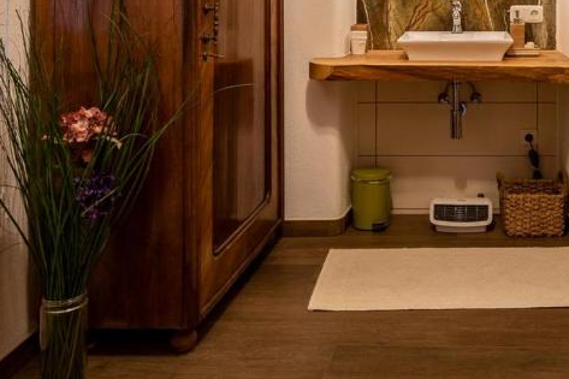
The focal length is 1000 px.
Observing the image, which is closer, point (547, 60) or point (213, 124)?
point (213, 124)

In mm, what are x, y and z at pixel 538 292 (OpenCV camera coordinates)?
(906, 371, 3519)

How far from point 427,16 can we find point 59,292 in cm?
273

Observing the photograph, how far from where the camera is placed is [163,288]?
9.92 ft

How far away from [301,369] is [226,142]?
916 millimetres

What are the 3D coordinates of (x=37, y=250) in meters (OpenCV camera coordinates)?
(-0.62, 0.15, 2.63)

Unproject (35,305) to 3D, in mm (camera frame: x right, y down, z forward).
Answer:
(-723, 336, 3058)

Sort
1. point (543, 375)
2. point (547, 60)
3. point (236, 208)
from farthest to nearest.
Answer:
point (547, 60)
point (236, 208)
point (543, 375)

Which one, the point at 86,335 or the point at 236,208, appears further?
the point at 236,208

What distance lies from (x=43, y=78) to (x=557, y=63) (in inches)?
91.9

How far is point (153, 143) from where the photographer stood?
9.11ft

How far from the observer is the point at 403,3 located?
481 cm

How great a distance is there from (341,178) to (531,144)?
99 cm

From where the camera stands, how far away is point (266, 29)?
4093 millimetres

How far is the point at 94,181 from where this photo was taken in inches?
104

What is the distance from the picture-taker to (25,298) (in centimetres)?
298

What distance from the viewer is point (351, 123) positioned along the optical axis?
486 centimetres

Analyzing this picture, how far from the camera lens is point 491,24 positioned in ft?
15.6

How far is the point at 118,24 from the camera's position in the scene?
116 inches

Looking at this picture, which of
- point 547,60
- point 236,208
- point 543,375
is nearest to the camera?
point 543,375

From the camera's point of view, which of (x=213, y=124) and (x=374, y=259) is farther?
(x=374, y=259)

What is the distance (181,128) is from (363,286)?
42.6 inches

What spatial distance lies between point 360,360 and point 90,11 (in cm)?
127
